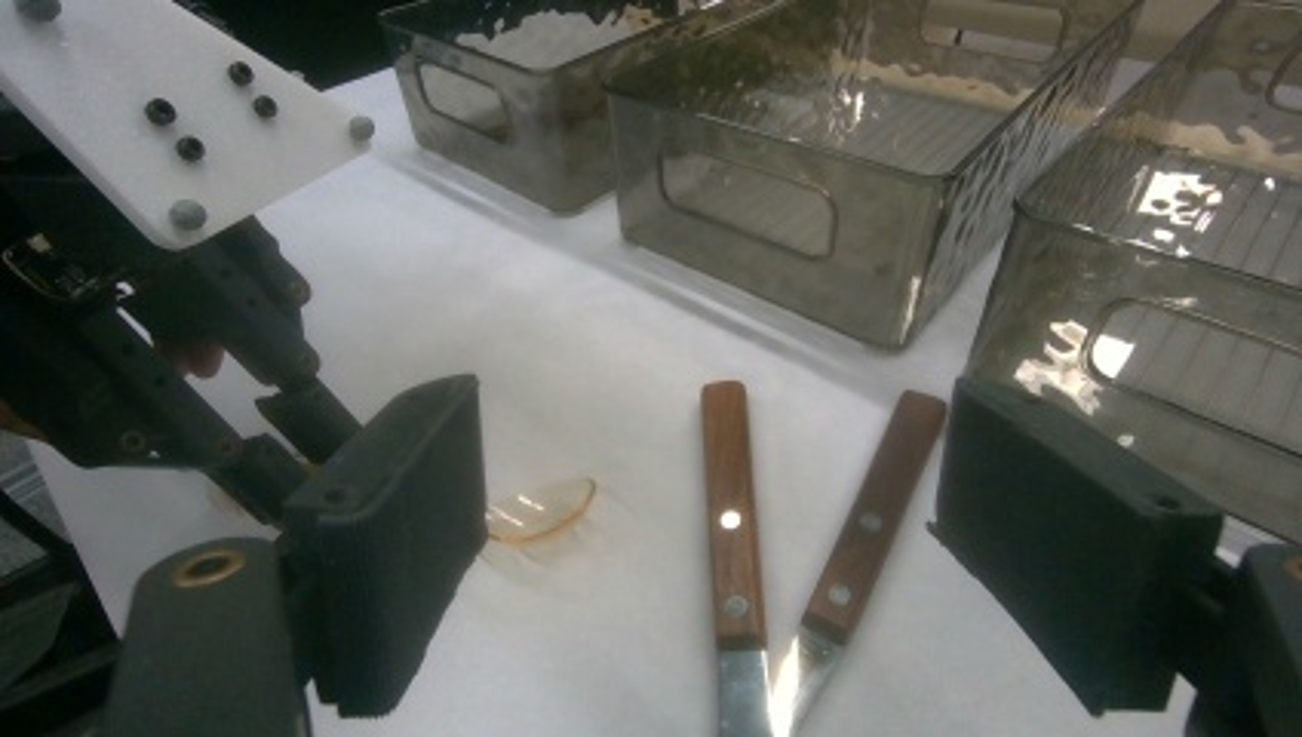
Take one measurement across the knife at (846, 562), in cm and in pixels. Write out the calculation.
Physical size ≈ 1.4 cm
Endpoints: (829, 555), (877, 576)
Apparent size = sqrt((877 - 829)^2 + (576 - 555)^2) = 52 px
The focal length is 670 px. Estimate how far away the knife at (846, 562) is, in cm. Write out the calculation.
Distance from the camera = focal length * physical size / apparent size = 670 * 1.4 / 52 = 18.0 cm
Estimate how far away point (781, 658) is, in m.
0.179
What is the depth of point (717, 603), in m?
0.182
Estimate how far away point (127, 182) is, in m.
0.122
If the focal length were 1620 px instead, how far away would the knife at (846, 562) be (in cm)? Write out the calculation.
Distance from the camera = focal length * physical size / apparent size = 1620 * 1.4 / 52 = 43.6 cm
